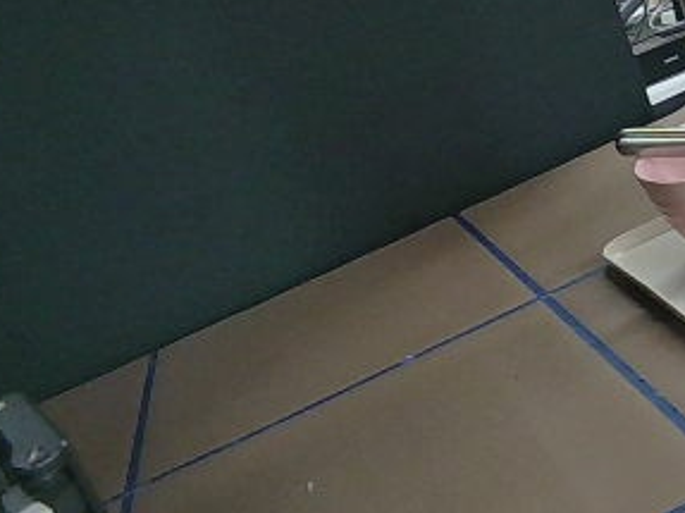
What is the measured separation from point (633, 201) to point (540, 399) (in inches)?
15.27

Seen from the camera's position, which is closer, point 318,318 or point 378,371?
point 378,371

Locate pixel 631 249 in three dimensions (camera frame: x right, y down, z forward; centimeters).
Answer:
(26.3, -0.6, 98.4)

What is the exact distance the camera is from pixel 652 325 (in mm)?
826

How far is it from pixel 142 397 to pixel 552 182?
1.729ft

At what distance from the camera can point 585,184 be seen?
4.064ft

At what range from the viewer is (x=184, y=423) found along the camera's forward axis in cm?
107.8

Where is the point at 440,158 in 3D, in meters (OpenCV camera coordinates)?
(0.121, -0.121, 1.359)

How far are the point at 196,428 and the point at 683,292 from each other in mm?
468

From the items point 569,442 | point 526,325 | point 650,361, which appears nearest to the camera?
point 569,442

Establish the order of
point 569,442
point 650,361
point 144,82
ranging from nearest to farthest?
point 569,442
point 650,361
point 144,82

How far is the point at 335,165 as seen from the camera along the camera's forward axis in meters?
1.341

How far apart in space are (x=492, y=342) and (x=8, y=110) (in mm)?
642

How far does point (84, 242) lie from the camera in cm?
132.0

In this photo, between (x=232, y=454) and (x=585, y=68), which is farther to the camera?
(x=585, y=68)

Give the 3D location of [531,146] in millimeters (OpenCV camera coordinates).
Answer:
(237, -139, 1376)

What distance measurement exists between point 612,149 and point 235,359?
519 mm

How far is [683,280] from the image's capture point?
86.7cm

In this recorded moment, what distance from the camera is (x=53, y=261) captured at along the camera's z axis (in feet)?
4.327

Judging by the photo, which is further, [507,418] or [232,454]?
[232,454]

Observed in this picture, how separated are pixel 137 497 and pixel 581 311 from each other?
1.323 feet

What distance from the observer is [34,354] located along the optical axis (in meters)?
1.338

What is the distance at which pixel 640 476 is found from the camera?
2.117 ft
